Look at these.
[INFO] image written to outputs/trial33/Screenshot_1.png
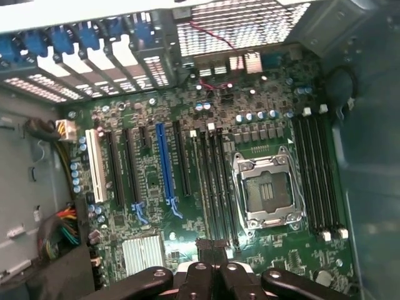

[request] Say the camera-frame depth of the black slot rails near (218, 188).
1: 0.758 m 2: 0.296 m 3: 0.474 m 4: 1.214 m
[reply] 2
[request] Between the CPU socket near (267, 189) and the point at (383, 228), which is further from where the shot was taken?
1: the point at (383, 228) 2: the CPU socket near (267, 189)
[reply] 2
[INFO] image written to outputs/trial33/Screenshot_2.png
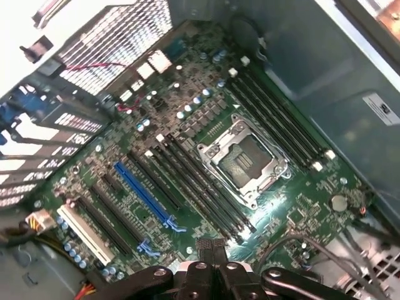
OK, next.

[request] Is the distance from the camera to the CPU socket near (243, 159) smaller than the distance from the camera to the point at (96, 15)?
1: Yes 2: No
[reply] 2
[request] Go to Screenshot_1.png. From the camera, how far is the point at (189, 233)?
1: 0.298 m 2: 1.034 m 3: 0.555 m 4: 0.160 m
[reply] 1
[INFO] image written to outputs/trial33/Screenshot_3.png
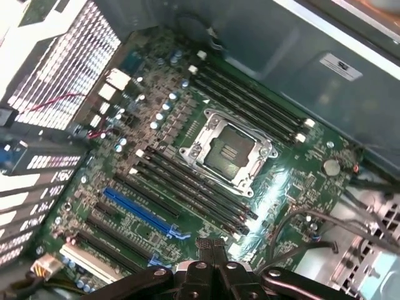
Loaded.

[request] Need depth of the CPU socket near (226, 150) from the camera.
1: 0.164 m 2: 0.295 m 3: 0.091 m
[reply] 2
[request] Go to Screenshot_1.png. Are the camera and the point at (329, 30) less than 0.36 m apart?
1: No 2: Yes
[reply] 2
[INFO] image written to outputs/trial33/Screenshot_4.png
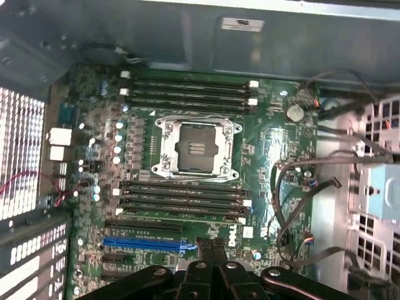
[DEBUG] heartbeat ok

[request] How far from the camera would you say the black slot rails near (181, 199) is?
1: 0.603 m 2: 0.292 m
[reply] 2
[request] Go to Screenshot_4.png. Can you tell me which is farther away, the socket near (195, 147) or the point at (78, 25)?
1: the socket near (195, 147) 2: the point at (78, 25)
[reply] 1
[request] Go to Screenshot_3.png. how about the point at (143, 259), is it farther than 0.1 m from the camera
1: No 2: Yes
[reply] 2
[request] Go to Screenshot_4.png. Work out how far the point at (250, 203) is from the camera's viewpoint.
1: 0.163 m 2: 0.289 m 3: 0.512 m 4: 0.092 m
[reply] 2
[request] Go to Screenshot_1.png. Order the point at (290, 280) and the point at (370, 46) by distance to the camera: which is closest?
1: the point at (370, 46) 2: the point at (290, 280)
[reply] 2
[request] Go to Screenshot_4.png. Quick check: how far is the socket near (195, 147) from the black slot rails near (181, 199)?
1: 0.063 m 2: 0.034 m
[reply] 1
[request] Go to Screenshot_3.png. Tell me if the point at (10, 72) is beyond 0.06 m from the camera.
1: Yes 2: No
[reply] 1
